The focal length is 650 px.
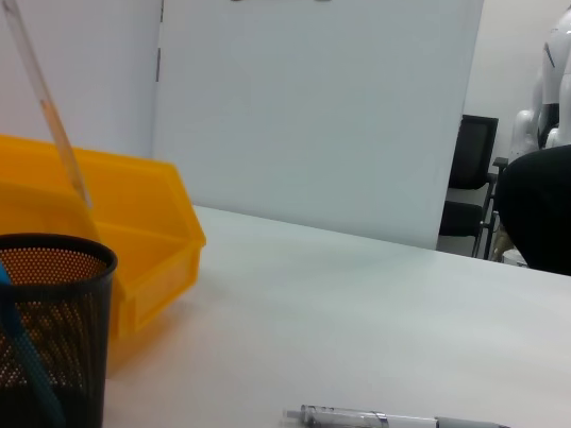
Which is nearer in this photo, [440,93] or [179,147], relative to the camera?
[440,93]

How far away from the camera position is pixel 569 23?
1918 millimetres

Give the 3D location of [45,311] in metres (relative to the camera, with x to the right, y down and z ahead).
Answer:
(-0.114, 0.046, 0.310)

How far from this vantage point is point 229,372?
459 millimetres

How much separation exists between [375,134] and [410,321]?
0.30 meters

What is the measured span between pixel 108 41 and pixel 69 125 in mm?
117

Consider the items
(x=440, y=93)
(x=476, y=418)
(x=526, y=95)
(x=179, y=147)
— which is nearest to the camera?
(x=476, y=418)

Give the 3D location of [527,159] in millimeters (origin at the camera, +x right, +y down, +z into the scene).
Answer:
(463, -104, 1250)

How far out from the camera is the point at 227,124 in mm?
866

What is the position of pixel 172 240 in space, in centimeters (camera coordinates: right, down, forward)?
(-9.3, 2.2, 53.5)

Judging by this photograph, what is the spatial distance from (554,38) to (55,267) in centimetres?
194.2

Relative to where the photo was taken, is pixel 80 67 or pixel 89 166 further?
pixel 80 67

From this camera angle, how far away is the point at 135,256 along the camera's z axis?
544 millimetres

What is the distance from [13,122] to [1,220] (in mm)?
222

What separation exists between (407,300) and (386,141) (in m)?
0.25

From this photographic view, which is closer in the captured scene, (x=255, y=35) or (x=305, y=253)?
(x=305, y=253)

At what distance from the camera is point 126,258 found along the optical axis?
546 millimetres

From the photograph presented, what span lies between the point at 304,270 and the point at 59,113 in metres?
0.31

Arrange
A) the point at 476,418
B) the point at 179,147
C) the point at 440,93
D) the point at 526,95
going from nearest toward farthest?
the point at 476,418, the point at 440,93, the point at 179,147, the point at 526,95

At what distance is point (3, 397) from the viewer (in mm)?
318

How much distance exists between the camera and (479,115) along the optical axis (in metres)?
2.79

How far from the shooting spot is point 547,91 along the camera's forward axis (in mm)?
2025

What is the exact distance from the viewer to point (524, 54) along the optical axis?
2687mm
